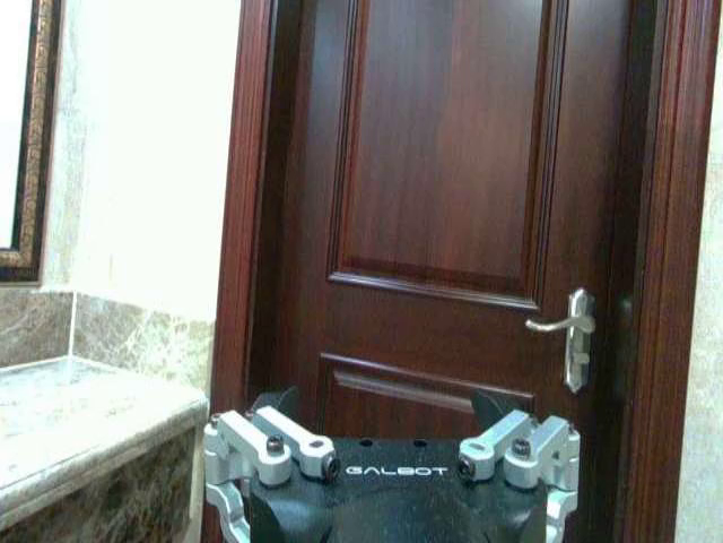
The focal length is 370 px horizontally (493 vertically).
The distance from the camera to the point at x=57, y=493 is 45.7 cm.
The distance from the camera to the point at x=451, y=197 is 76.1 cm.
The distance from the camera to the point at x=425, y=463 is 12.7 cm.
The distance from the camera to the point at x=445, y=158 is 76.5 cm.
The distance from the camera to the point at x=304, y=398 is 81.8 cm.
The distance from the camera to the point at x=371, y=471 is 12.4 cm.
